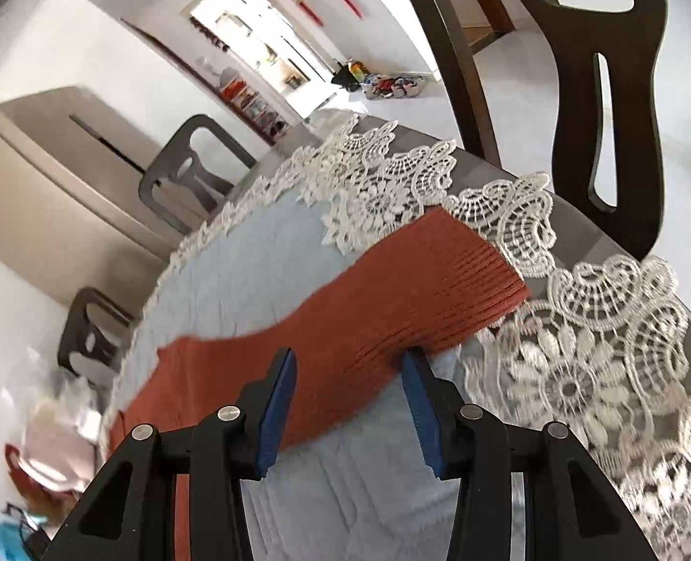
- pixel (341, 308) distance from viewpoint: 15.5cm
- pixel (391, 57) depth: 195.1cm
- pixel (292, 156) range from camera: 36.5cm
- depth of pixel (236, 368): 18.9cm
